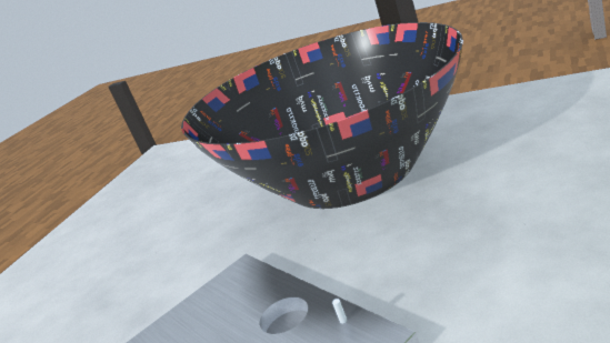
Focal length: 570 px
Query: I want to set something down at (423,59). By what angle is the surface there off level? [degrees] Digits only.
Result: 59
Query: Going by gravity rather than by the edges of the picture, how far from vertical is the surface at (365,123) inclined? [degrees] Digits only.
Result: 21
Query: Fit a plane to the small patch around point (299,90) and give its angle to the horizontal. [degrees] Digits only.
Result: 58
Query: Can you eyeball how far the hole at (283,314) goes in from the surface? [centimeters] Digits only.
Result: 1.1
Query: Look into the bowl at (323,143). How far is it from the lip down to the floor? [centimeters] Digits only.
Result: 9.1
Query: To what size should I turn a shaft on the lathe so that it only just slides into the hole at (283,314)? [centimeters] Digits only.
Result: 3.1
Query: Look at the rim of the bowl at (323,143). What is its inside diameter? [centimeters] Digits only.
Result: 24.2
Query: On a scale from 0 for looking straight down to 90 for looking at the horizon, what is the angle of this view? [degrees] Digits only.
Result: 66
